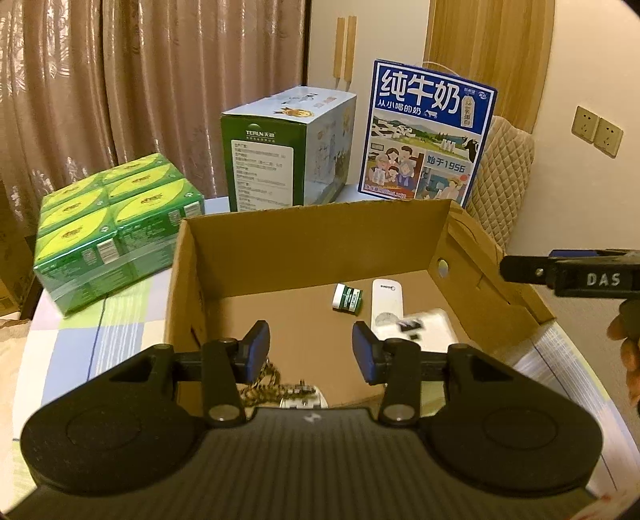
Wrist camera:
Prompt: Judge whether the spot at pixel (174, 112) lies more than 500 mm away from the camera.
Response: yes

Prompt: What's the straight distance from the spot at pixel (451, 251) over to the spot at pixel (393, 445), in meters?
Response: approx 0.369 m

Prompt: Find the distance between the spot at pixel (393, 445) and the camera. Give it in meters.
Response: Estimated at 0.050 m.

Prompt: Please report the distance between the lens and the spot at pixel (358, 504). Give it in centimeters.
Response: That's 3.6 cm.

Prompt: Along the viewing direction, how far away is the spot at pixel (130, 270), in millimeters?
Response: Estimated at 361 mm.

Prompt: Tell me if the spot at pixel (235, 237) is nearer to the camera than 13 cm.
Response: no

